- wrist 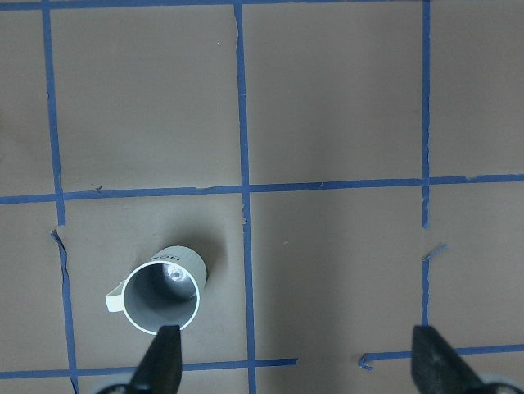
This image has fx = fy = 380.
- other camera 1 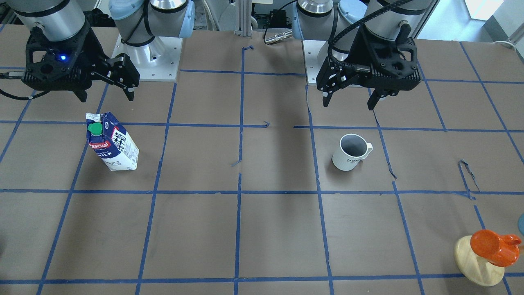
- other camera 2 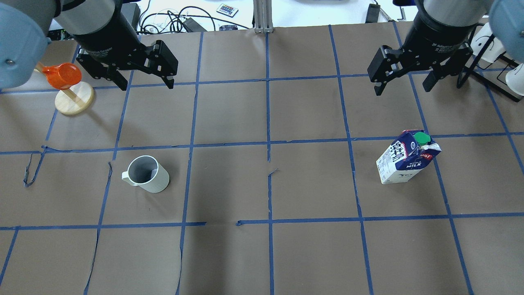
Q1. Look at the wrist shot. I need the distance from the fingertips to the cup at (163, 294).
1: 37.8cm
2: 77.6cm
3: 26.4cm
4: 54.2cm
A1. 1

